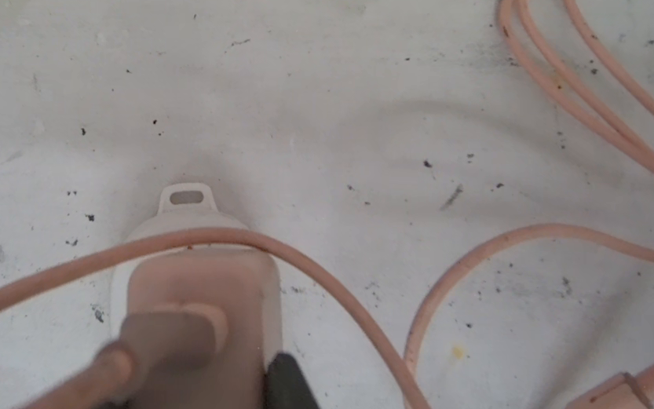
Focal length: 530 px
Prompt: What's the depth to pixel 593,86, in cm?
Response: Somewhere near 23.1 centimeters.

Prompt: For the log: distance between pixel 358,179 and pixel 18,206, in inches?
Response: 4.9 inches or so.

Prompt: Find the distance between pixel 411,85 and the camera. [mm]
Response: It's roughly 211 millimeters from the lens.

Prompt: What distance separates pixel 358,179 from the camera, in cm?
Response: 20.6 centimeters or so.

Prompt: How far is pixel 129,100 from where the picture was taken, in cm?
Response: 18.1 centimeters from the camera.

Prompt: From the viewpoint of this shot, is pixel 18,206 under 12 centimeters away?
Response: no

